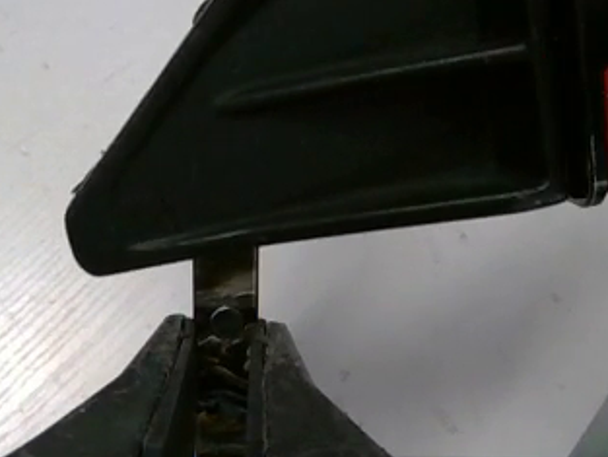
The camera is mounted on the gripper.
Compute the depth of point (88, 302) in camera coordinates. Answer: approx. 330 mm
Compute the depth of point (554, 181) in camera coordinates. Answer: approx. 121 mm
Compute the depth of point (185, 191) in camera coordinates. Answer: approx. 126 mm
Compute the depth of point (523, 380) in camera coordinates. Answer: approx. 377 mm
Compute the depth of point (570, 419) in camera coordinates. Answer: approx. 377 mm
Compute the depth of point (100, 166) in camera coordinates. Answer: approx. 126 mm
